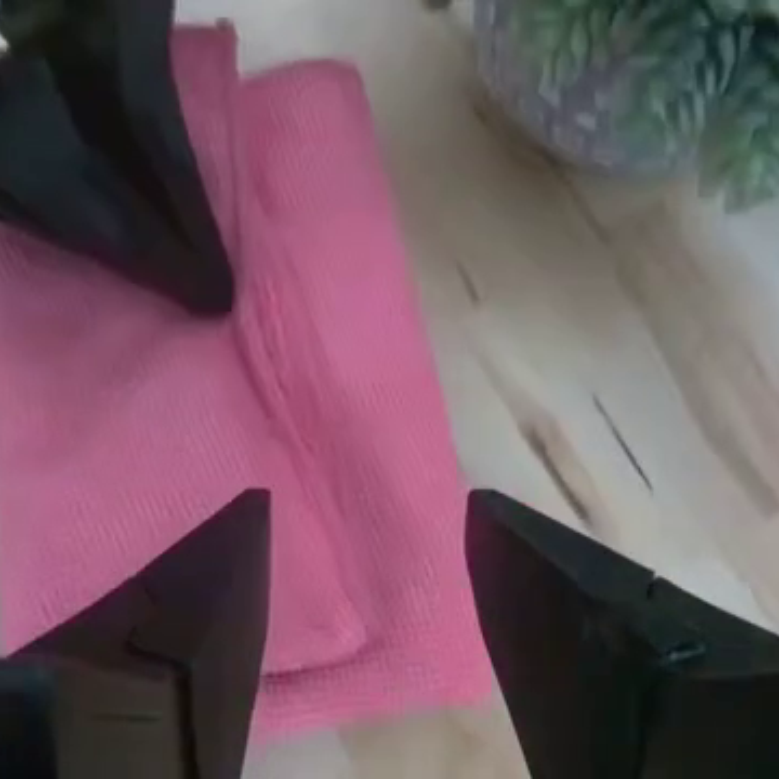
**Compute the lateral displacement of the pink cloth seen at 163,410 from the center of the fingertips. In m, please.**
It's 0.045 m left.

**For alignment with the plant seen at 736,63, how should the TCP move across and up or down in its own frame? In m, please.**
You'd move 0.068 m right and 0.067 m up.

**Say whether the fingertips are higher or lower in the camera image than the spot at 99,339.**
The fingertips are lower in the camera image.

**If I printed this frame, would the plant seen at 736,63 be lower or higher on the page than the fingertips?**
The plant seen at 736,63 is higher in the frame.

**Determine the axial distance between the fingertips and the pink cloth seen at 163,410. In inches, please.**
I'd say 2.4 in.

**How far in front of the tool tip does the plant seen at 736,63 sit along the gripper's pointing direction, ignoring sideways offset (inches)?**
Around 1.8 in forward.

